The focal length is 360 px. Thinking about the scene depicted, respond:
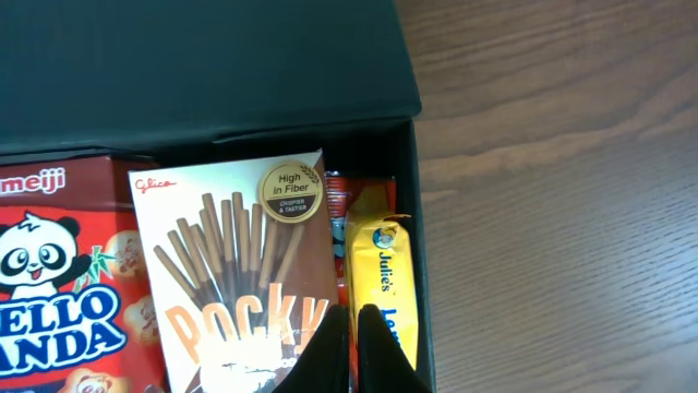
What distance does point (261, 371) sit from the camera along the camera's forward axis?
146mm

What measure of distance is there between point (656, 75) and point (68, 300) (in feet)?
1.165

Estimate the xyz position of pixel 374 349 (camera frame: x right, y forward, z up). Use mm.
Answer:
(4, 67, -29)

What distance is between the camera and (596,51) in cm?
23.2

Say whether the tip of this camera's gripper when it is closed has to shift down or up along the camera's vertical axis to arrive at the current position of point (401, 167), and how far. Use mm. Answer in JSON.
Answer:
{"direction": "up", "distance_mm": 46}

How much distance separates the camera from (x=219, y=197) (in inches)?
5.42

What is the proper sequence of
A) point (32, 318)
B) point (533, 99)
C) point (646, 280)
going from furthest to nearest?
point (646, 280)
point (533, 99)
point (32, 318)

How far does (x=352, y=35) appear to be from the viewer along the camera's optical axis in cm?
14.4

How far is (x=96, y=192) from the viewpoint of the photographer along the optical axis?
139 millimetres

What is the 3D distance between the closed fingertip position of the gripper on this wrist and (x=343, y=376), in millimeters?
28

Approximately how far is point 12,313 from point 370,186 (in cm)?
14.6

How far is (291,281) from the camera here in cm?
14.3

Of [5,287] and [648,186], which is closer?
[5,287]

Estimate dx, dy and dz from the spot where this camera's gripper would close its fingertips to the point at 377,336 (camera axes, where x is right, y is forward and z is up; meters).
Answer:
(0.006, -0.022, 0.005)

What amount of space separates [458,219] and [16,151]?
0.713 feet

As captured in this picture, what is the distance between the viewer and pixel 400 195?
0.159 meters

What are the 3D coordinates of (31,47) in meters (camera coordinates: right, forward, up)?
(-0.120, 0.131, 0.056)

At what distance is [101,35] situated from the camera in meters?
0.136

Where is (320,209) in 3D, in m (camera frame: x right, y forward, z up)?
(-0.013, 0.143, -0.005)

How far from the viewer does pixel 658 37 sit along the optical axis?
237 mm

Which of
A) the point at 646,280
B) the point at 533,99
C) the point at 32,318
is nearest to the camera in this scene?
the point at 32,318

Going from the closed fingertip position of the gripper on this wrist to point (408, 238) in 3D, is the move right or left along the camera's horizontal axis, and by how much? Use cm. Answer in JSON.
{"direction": "right", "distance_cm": 2.4}

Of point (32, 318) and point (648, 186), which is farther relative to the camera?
point (648, 186)

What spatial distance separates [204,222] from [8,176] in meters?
0.078

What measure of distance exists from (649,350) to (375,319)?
296mm

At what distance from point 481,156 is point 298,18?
0.467 feet

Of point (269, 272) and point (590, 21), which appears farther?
point (590, 21)
